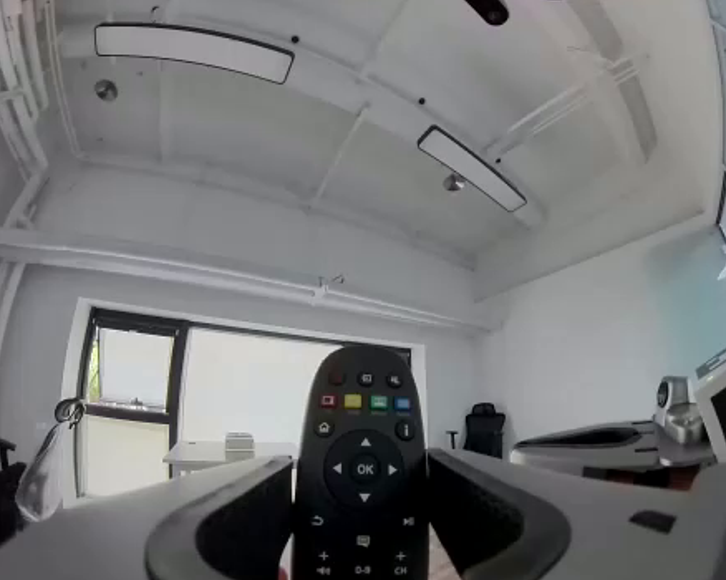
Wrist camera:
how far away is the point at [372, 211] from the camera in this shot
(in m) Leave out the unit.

3.01

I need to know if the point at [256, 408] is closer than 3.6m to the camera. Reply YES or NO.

YES

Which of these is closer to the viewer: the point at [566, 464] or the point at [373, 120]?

point at [566, 464]

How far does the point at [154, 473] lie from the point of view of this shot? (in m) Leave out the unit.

1.39

